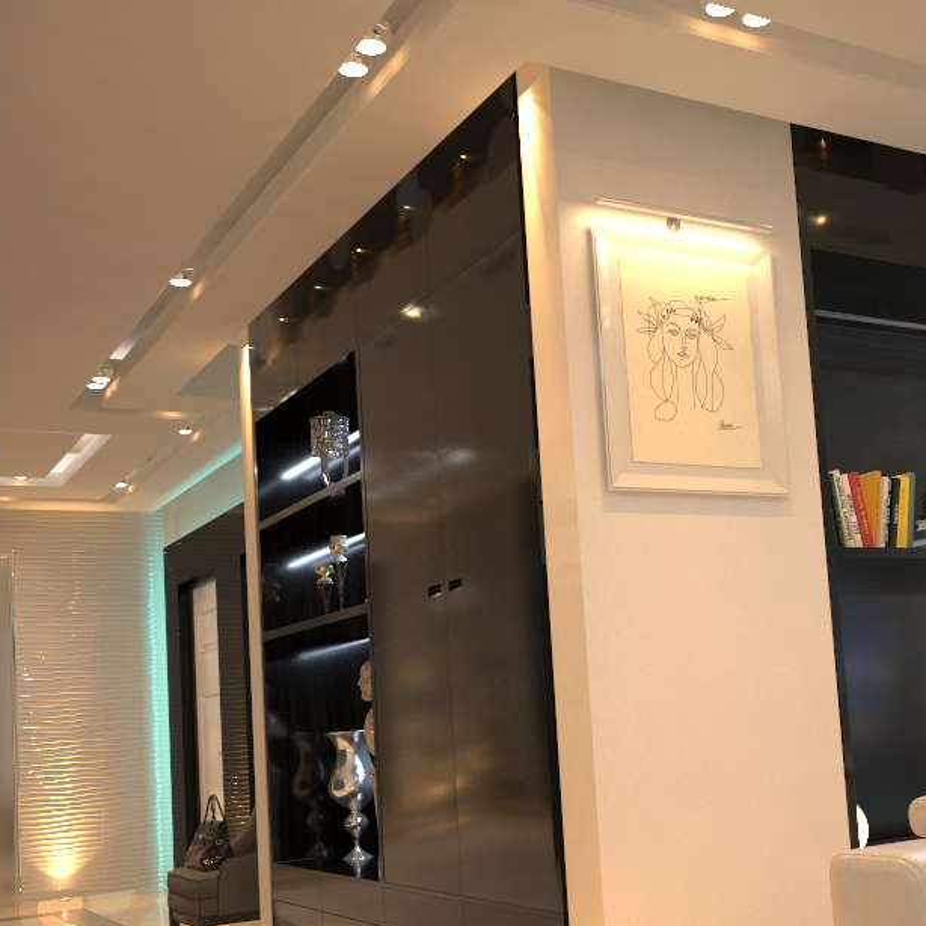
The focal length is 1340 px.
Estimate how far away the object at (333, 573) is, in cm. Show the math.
Edges: (333, 534), (328, 613)
Actual span ≈ 32.3 cm
Span in pixels = √((333 − 328)² + (613 − 534)²) = 79 px
Distance = focal length × actual span ÷ span in pixels = 1340 × 32.3 ÷ 79 = 547.9 cm
